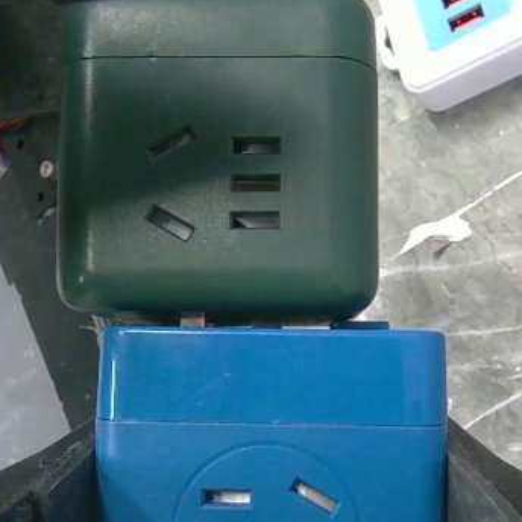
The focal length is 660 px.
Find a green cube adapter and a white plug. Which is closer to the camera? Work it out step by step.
Green cube adapter: at (217, 140), depth ≈ 10.9 cm
White plug: at (472, 26), depth ≈ 25.0 cm
Depths: 10.9 < 25.0
Closer: green cube adapter
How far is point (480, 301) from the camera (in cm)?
27.9
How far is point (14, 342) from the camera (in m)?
0.426
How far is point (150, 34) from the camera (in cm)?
11.1
